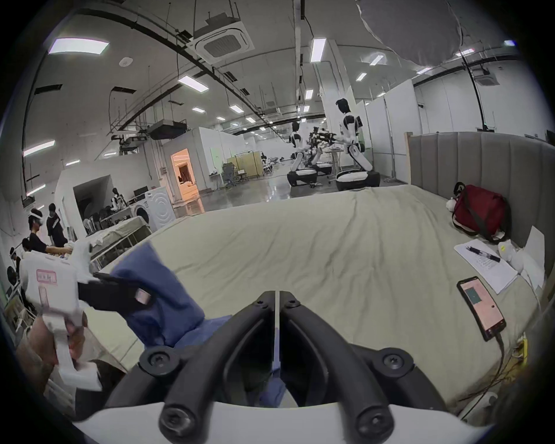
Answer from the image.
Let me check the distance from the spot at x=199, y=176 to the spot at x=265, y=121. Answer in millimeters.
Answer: 3960 mm.
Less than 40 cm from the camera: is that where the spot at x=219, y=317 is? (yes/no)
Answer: Yes.
